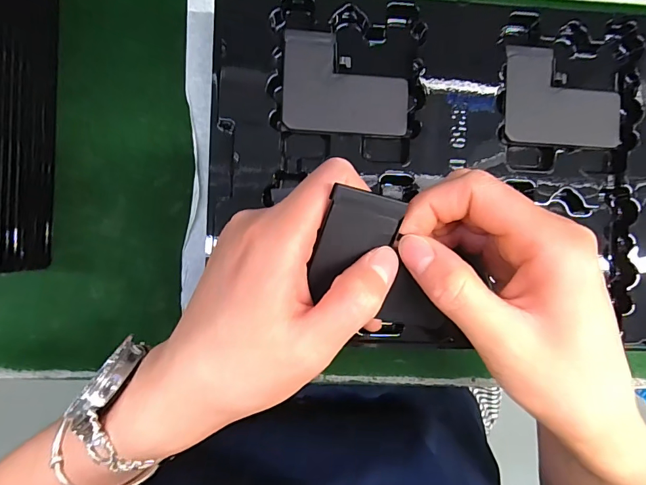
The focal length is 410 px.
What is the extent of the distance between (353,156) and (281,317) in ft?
0.402

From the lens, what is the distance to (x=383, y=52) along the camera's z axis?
25.0 cm

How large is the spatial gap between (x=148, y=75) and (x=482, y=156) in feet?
0.794

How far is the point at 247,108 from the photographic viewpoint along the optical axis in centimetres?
24.2

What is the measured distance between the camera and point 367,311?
156mm

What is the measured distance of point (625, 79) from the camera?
25.4cm

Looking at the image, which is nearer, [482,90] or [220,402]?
[220,402]

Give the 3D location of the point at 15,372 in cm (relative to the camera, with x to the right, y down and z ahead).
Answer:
(-22.0, 9.4, 30.4)

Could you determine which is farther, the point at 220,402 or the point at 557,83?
the point at 557,83

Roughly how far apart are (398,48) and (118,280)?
9.80 inches

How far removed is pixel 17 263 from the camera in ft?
0.889

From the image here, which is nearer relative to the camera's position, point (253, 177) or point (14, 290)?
point (253, 177)

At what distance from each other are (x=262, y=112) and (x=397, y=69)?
0.283 ft

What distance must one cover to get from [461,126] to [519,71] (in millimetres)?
54

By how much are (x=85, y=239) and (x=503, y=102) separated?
301mm

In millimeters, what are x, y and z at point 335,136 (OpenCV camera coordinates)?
(8, -63, 244)

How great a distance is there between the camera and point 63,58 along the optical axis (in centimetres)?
30.4

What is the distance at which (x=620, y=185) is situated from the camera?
0.825 ft

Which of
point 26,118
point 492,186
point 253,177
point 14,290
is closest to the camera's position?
point 492,186

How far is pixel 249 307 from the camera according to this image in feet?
0.516

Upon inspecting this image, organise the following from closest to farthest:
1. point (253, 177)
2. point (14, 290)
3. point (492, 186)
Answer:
point (492, 186)
point (253, 177)
point (14, 290)

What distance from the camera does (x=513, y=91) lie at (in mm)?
253

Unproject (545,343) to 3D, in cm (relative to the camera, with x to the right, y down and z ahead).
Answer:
(8.4, 3.8, 15.1)
